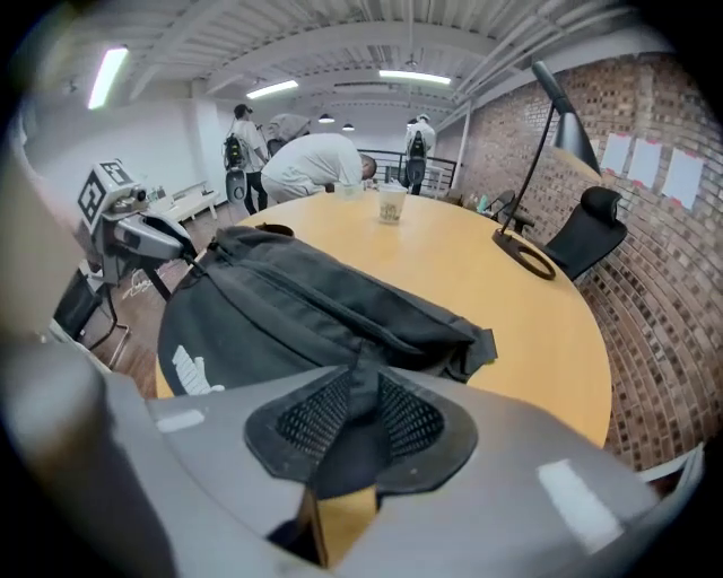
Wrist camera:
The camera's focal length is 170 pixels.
**Nearer to camera: the bag at column 304, row 299, or pixel column 420, row 260?**
Between the bag at column 304, row 299 and pixel column 420, row 260, the lens is nearest to the bag at column 304, row 299.

**How far is the bag at column 304, row 299 away from pixel column 475, row 309 in mm?**
The bag at column 304, row 299 and pixel column 475, row 309 are 225 mm apart.

**Would you say pixel column 406, row 215 is behind pixel column 224, row 158, depth-wise, from the camera's view? Reply YES or NO.**
NO

**Given pixel column 400, row 147 and pixel column 383, row 237, return the one farther from the camera.**
Of pixel column 400, row 147 and pixel column 383, row 237, the one sitting further away is pixel column 400, row 147.

